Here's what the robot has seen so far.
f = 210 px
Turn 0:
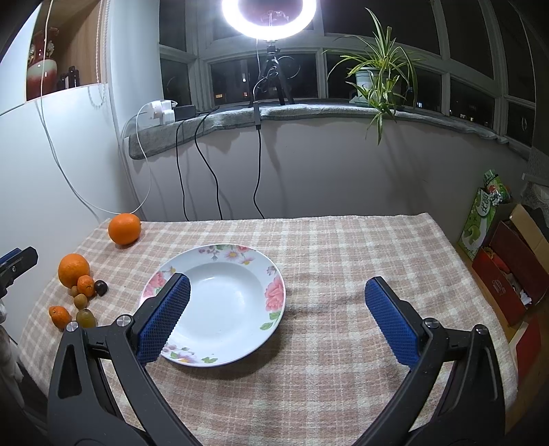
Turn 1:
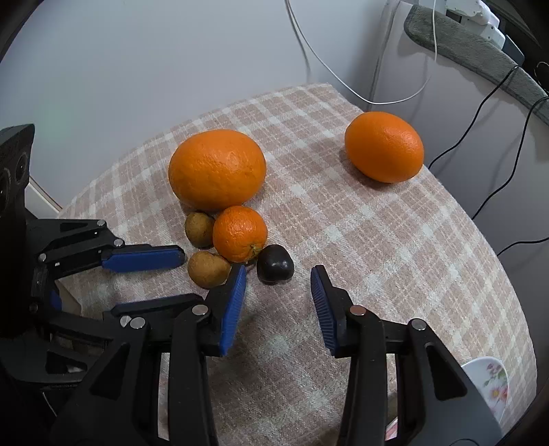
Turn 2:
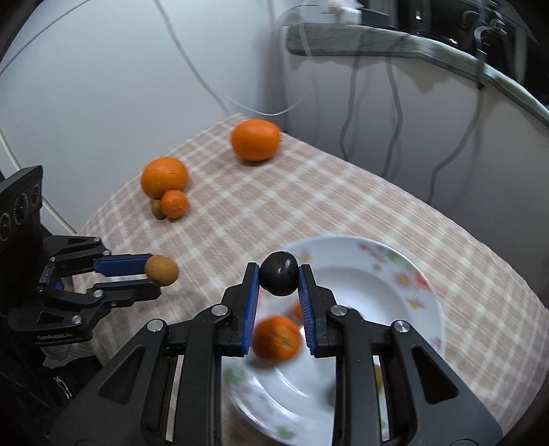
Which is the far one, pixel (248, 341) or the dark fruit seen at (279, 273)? The dark fruit seen at (279, 273)
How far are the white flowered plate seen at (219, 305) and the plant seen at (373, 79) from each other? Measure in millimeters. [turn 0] 497 millimeters
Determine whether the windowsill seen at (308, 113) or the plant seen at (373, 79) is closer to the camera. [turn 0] The plant
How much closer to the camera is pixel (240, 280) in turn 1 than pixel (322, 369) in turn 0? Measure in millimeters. 57 millimeters
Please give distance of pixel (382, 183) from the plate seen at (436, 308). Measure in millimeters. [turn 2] 179 millimeters
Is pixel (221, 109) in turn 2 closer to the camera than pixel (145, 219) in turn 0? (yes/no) Yes
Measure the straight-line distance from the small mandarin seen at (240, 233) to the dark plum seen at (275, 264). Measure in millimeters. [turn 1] 29 millimeters
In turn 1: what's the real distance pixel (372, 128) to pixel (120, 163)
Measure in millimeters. 274 millimeters
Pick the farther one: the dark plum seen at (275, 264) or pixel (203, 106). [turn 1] Pixel (203, 106)
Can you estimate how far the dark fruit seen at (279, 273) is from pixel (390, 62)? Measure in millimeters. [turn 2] 397 millimeters
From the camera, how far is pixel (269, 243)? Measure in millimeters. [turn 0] 343 millimeters
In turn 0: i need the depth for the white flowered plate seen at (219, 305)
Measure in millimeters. 238 millimeters
